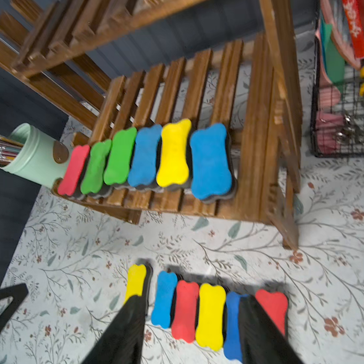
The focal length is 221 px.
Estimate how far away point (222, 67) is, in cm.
27.7
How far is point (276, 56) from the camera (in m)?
0.17
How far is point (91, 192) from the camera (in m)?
0.27
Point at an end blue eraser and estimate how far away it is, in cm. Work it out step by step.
Location: (210, 160)
Opposite edges: (211, 125), (213, 200)
Size in pixels = √((213 − 211)² + (200 − 125)²) = 75 px
Real size ≈ 7.1 cm
Distance from the camera = focal length × real size / size in pixels = 221 × 7.1 / 75 = 20.9 cm
